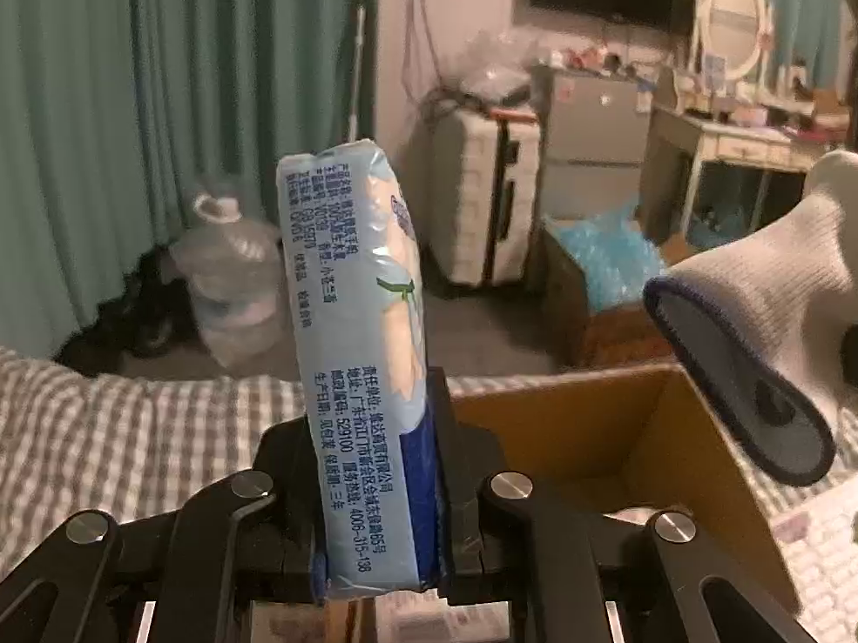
1. Teleop here, how wide is the blue tissue pack so I can set the jaws, in cm?
1.9 cm
2. How far back from the lens is the open cardboard box, in cm?
30.9 cm
3. Find the real distance, not the image one, between the open cardboard box at x=598, y=429 and the blue tissue pack at x=363, y=342. Report lengths in cm.
29.2 cm
4. Please report the distance between the lens and the blue tissue pack. Report lengths in cm.
7.7 cm
